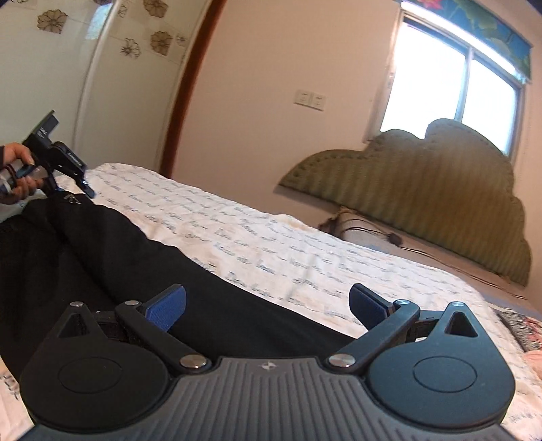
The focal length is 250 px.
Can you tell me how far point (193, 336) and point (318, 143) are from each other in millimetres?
1341

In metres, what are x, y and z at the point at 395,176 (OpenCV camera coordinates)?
(0.693, -0.289, 1.289)

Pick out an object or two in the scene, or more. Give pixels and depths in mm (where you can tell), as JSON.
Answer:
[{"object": "bright window", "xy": [450, 91]}, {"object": "green padded headboard", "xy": [440, 189], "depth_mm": 1248}, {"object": "black pants", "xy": [101, 244], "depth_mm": 274}]

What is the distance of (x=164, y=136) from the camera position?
4.777ft

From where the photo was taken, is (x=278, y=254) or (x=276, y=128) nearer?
(x=278, y=254)

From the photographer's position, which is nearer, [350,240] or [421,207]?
[350,240]

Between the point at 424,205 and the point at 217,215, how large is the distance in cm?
125.4

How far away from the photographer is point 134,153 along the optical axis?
122.7 cm

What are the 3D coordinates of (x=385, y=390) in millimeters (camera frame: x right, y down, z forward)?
(25, 36, 44)

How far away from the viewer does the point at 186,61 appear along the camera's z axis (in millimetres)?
1291

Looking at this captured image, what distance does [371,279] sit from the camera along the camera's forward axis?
0.488m

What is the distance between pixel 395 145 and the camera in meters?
1.249

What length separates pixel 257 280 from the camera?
1.226 ft

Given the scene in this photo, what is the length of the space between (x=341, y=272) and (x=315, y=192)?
96.8cm

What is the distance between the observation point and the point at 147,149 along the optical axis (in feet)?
4.360

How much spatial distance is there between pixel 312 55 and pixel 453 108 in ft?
3.200

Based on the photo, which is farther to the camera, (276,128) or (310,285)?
(276,128)

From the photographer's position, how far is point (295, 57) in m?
1.263
